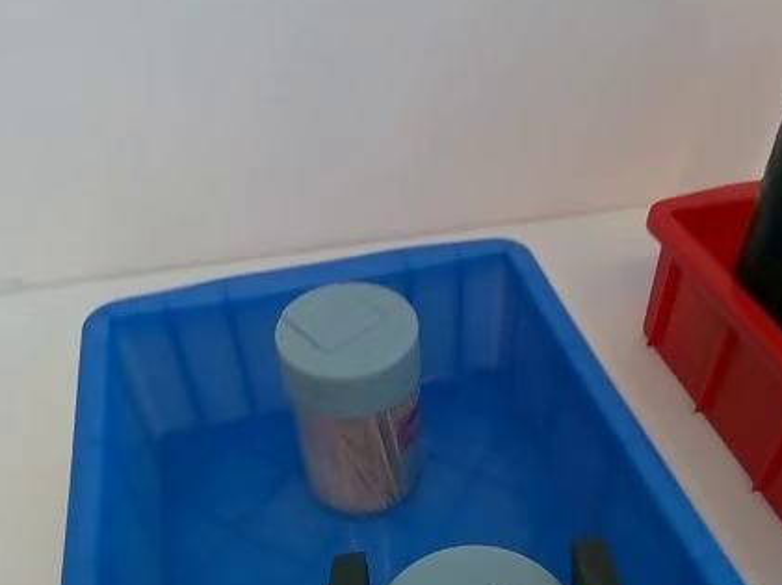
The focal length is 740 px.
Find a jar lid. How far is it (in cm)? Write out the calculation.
Pixel: (346, 337)
Opposite edges: (280, 354), (419, 345)
Span in pixels = √((419 - 280)² + (354 - 345)²) = 139 px
Physical span ≈ 4.5 cm
Depth = focal length · physical span / span in pixels = 740 · 4.5 / 139 = 24.0 cm
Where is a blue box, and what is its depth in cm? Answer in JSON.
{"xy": [201, 539], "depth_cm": 27.5}
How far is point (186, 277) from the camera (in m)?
0.401
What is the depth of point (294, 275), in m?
0.287
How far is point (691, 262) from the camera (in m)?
0.305
